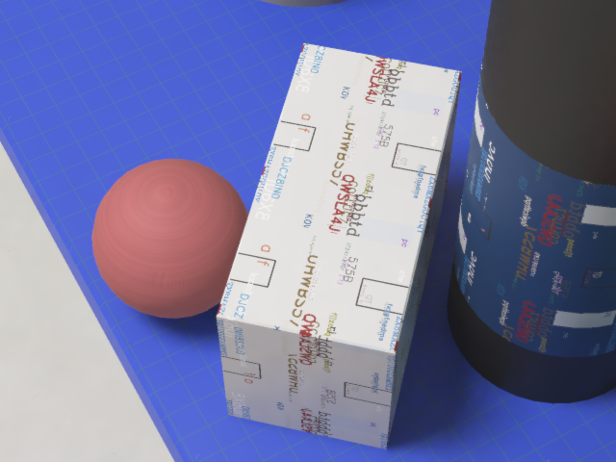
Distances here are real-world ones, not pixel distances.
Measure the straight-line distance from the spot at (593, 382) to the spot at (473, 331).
5.3 cm
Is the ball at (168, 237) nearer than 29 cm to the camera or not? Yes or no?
no
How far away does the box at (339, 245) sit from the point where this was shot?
53.2 cm
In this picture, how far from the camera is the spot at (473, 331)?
57.6 cm
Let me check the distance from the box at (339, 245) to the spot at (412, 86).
8.3 cm
